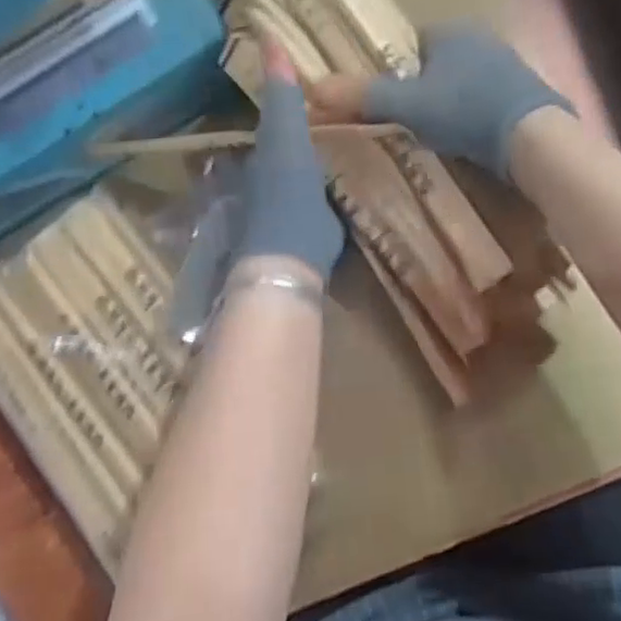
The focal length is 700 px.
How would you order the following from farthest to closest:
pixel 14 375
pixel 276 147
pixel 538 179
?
1. pixel 14 375
2. pixel 276 147
3. pixel 538 179

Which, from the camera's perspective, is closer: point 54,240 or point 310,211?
point 310,211

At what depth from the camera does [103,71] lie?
44.9cm

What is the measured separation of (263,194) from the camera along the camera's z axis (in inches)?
15.67

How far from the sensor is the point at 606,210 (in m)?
0.331

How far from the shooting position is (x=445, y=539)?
0.458m

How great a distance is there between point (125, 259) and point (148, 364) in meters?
0.074

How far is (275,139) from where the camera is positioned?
0.400 meters

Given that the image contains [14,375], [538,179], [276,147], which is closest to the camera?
[538,179]

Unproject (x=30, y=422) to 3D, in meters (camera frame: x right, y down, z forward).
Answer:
(-0.181, 0.073, 0.455)

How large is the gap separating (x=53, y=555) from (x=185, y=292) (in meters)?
0.218

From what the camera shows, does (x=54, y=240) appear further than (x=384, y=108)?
Yes

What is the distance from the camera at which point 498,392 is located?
0.468 metres

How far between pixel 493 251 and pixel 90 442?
275 millimetres

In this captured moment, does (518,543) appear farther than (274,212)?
Yes

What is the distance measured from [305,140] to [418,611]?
0.322 m

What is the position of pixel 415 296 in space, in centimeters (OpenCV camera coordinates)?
(6.7, -0.8, 44.5)

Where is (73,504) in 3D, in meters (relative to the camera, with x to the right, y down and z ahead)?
(-0.153, 0.126, 0.450)

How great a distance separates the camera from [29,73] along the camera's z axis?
1.447 feet

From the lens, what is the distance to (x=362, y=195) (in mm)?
431

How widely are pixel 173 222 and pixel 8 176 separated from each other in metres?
0.119

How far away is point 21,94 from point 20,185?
77 millimetres

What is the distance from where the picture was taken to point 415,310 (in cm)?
44.9
